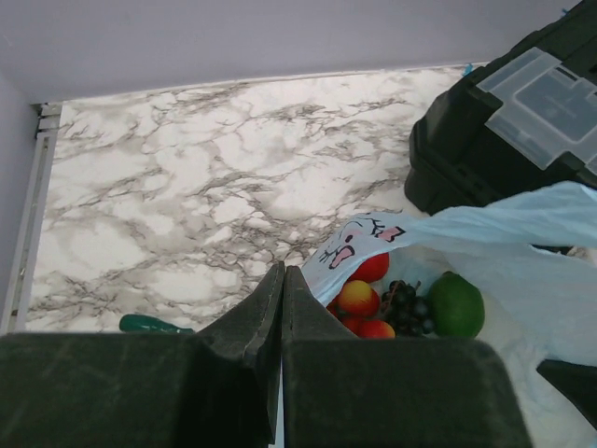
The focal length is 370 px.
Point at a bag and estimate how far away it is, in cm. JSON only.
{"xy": [542, 219], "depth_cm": 21.0}
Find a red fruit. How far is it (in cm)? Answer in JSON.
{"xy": [371, 271], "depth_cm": 44.8}
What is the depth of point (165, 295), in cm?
46.9
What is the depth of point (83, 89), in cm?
61.5
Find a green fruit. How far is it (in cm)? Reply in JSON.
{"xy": [454, 301], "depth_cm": 41.2}
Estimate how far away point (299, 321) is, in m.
0.09
